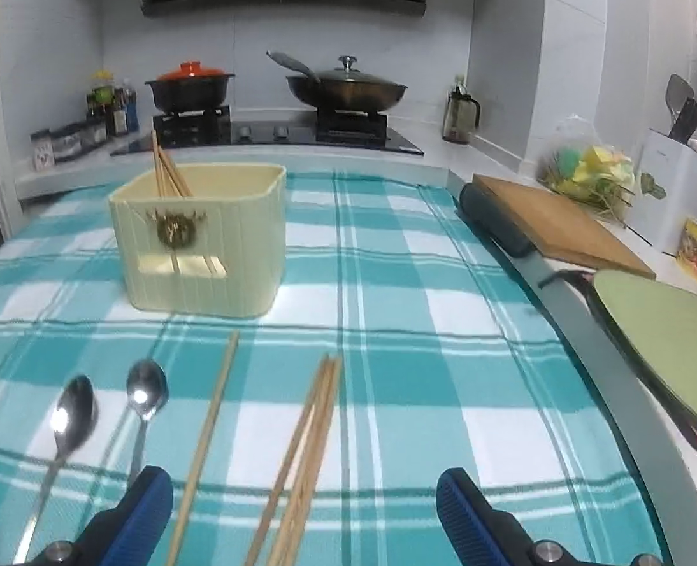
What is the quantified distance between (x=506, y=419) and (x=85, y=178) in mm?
919

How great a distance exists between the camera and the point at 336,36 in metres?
1.126

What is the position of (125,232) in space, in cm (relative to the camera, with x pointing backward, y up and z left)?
(-32.8, 5.7, 20.8)

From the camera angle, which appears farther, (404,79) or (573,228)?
(404,79)

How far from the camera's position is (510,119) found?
94.5 centimetres

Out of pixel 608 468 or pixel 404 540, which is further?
pixel 608 468

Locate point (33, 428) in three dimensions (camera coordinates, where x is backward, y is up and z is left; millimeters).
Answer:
(-224, -105, 254)

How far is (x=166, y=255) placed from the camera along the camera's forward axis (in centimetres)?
33.9

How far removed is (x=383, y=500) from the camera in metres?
0.223

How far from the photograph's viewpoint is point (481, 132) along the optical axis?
44.69 inches

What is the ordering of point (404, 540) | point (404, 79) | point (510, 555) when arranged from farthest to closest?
point (404, 79) > point (404, 540) > point (510, 555)

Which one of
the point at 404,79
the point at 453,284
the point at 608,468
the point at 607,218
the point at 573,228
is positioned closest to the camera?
the point at 608,468

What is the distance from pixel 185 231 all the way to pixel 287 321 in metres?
0.130

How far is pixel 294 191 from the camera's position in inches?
28.29

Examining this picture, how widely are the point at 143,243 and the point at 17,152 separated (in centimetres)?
77.7

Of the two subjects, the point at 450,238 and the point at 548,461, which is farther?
the point at 450,238

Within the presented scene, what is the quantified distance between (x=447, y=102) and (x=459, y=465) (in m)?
1.303

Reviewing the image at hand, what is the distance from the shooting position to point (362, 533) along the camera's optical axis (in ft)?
0.659

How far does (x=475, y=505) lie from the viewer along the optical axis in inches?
3.48

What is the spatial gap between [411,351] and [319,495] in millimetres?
171

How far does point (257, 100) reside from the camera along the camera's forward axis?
1226 millimetres

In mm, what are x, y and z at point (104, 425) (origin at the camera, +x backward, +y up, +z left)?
(-241, -102, 186)

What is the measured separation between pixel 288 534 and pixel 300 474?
4.3 cm
